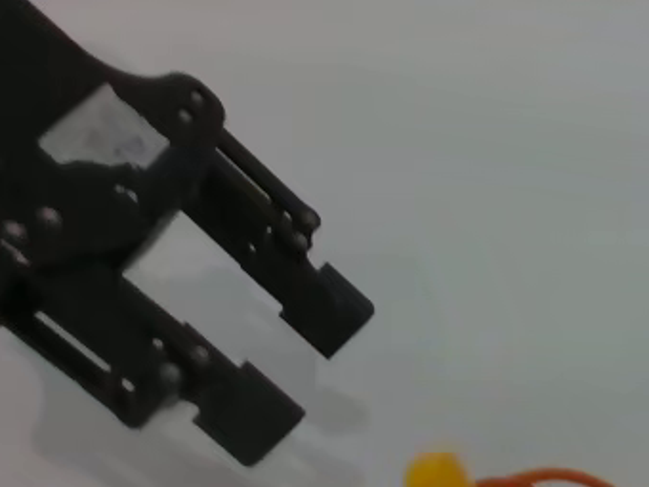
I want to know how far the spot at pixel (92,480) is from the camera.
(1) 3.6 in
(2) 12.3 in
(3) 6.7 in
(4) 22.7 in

2

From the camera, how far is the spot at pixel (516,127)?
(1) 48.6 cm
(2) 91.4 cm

1

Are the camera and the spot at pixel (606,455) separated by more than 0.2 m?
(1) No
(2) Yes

2

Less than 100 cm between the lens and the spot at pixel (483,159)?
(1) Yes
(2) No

1

